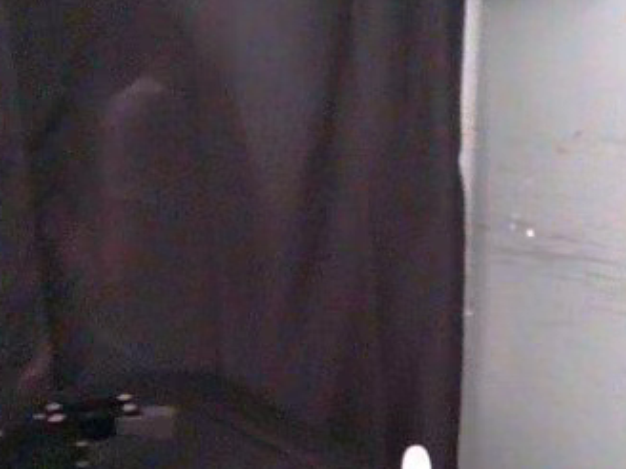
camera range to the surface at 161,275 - 90 cm
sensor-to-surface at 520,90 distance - 88 cm
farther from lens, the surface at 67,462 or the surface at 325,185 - The surface at 325,185
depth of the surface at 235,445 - 71 cm
